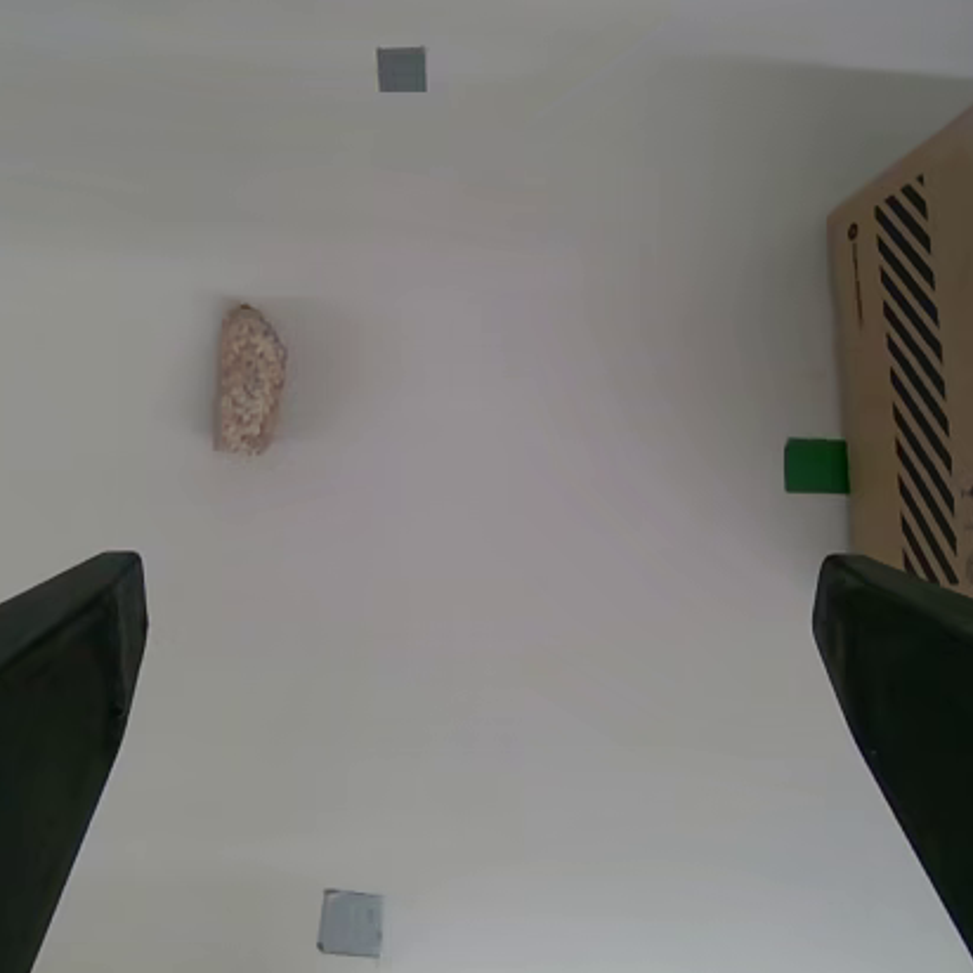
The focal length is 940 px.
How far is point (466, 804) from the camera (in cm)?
38.1
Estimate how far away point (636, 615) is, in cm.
40.2
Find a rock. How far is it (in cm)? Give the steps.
Position in the image: (256, 360)
Edges: (244, 452), (257, 310)
Size in the image = √((257 - 244)² + (452 - 310)²) = 143 px
Real size ≈ 6.1 cm
Distance from the camera = focal length × real size / size in the image = 940 × 6.1 / 143 = 40.1 cm
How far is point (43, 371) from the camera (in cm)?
39.6
